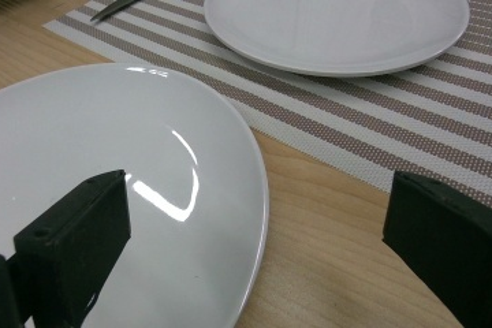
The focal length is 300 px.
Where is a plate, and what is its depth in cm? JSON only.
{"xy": [324, 37], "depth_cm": 22.9}
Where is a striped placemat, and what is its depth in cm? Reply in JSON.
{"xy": [425, 119], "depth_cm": 17.9}
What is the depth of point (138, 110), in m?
0.19
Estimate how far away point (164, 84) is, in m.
0.18
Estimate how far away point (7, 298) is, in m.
0.05
